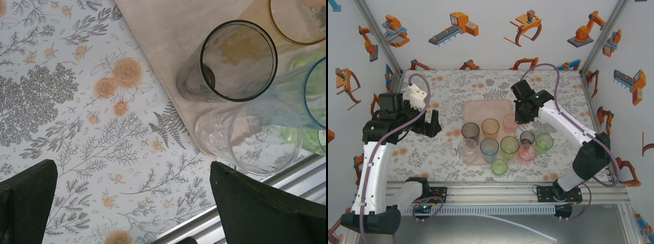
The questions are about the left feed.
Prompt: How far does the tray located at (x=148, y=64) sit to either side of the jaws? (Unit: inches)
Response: right: 1.0 in

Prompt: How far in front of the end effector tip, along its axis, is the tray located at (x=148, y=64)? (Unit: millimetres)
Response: ~252 mm

